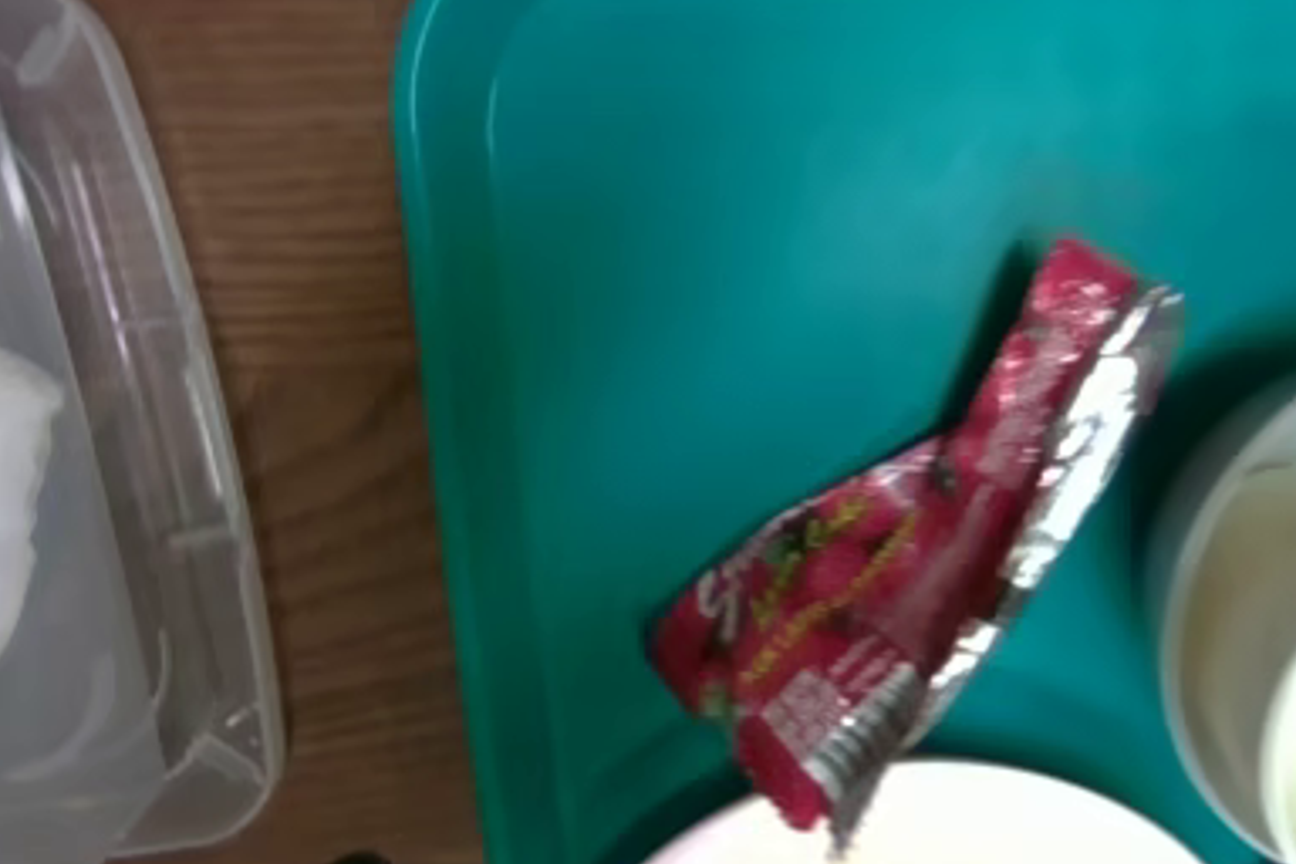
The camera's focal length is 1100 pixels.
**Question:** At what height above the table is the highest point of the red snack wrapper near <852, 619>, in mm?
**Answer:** It reaches 36 mm.

